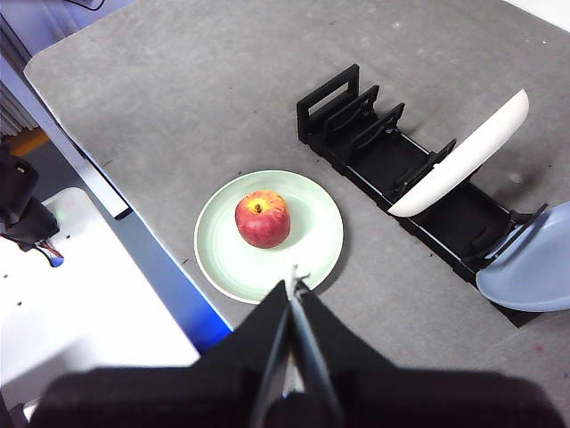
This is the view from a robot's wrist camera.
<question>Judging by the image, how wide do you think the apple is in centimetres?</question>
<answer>6.9</answer>
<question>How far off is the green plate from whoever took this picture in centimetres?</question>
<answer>52.8</answer>
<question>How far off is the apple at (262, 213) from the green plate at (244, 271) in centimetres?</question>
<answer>8.6</answer>
